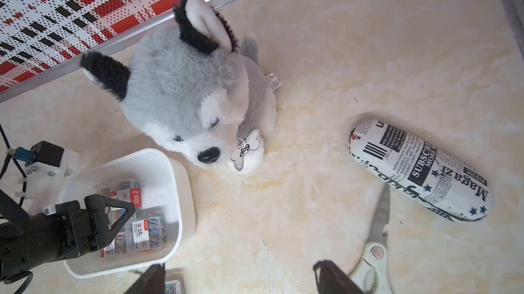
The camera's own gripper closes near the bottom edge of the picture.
Do I correct left or right to get aligned with the newsprint-patterned case at (420, 169)?
A: right B: left

A

Along the tool's pointing axis, how far past the tip is the newsprint-patterned case at (420, 169)?
A: 16 cm B: 42 cm C: 26 cm

A

